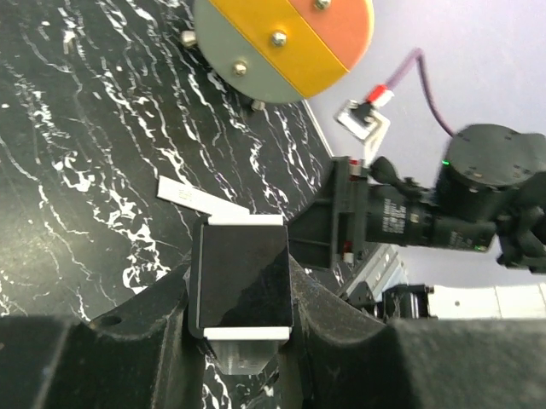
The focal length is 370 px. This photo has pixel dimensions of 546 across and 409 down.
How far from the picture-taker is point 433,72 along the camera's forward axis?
0.708 metres

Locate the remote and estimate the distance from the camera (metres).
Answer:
(192, 198), 0.474 metres

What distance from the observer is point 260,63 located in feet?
1.792

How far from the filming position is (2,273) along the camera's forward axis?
11.54 inches

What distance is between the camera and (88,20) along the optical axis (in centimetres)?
44.4

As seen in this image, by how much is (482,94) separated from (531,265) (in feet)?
1.532

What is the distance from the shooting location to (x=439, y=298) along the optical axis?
540 millimetres

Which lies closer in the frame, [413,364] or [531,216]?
[413,364]

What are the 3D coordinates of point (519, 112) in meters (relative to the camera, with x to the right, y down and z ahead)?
(0.422, -0.157, 0.661)

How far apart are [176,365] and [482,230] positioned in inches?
12.48

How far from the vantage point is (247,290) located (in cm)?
8.2

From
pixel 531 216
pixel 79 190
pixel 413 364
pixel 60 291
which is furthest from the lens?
pixel 79 190

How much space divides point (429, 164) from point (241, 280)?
0.759 m

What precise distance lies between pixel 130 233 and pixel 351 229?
0.235 meters

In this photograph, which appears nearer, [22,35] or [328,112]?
[22,35]

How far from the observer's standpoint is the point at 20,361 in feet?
0.097

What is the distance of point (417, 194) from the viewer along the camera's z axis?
334 millimetres

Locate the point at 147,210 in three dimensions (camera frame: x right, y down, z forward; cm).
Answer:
(-14.7, 0.7, 42.1)
